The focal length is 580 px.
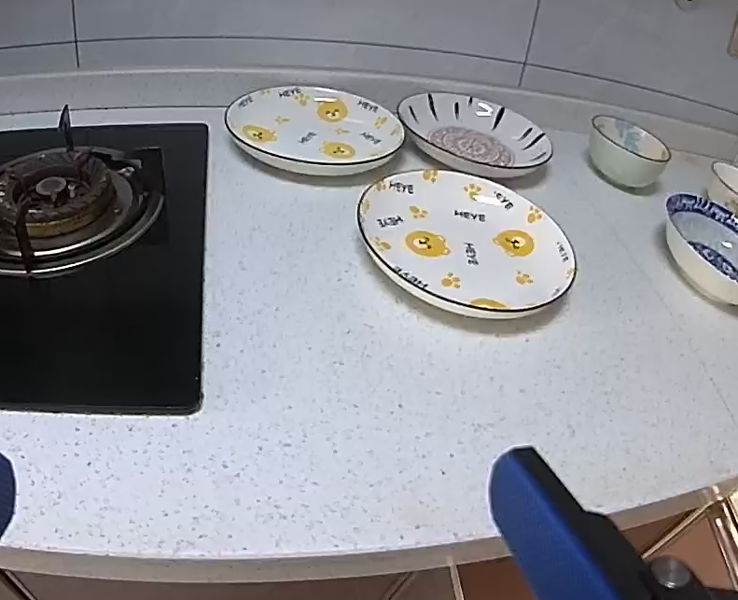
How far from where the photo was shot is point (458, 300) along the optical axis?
1.461ft

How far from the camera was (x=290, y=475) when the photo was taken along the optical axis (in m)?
0.318

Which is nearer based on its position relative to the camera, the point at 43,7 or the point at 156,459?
the point at 156,459

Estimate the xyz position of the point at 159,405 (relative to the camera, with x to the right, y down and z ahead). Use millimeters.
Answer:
(-126, 65, 327)

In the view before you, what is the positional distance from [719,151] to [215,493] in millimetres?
985

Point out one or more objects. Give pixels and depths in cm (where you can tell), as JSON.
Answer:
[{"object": "blue leaf", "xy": [628, 150]}, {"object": "large bear-print plate", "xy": [466, 244], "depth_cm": 50.6}, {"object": "smaller bear-print plate", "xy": [314, 130], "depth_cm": 62.7}, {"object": "blue-patterned bowl", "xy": [724, 248], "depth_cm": 59.3}, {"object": "patterned deep plate", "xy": [474, 134], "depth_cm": 69.1}]

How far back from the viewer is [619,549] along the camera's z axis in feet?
0.263

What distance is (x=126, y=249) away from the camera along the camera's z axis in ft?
1.402

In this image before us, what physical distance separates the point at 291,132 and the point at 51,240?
303mm

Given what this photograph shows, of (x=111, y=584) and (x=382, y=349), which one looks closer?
(x=111, y=584)

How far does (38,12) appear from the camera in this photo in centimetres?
52.2

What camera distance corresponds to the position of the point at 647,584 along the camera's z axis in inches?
2.85

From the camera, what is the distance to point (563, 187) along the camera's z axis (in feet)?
2.103

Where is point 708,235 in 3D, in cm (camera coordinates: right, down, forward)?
(41.4, -7.1, 60.0)

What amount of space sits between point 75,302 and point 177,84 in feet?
1.188

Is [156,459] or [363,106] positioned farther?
[363,106]

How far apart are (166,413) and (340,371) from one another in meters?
0.118

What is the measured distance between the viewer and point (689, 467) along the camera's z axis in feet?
1.209
